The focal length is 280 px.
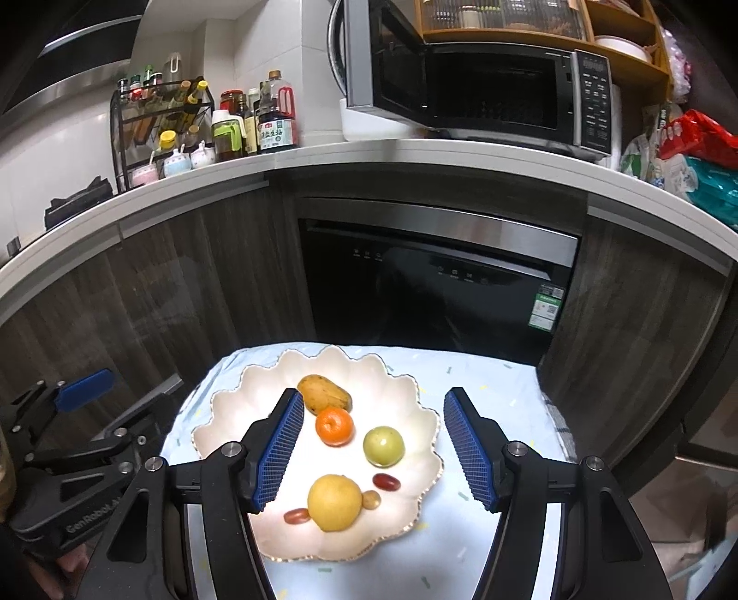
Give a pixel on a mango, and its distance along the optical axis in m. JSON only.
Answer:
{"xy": [323, 393], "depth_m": 0.352}

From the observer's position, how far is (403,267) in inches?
21.33

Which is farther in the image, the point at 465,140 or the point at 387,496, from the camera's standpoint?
the point at 465,140

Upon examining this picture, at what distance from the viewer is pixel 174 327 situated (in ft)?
1.577

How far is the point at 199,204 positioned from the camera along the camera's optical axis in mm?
451

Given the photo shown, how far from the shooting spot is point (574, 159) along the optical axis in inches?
10.16

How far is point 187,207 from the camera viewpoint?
42.9 centimetres

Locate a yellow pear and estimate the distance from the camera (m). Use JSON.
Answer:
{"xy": [335, 502], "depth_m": 0.224}

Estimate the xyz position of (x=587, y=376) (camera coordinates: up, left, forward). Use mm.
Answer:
(-108, -401, 415)

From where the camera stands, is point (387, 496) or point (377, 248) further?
point (377, 248)

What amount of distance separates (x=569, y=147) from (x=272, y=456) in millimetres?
685

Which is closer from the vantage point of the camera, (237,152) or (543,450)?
(543,450)

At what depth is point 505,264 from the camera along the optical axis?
0.427 metres

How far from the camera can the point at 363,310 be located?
670mm

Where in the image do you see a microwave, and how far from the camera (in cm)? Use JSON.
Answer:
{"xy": [498, 93], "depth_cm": 42.8}

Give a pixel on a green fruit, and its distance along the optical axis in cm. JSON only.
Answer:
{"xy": [384, 446], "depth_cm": 28.7}

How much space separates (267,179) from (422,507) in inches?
26.76

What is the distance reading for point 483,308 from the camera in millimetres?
487

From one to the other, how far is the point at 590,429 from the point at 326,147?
79.4 cm

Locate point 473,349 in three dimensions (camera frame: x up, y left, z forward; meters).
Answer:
(-0.063, -0.202, 0.549)

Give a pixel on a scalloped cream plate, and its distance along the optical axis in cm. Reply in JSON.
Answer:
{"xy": [406, 416], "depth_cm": 32.8}

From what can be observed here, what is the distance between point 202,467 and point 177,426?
382 millimetres
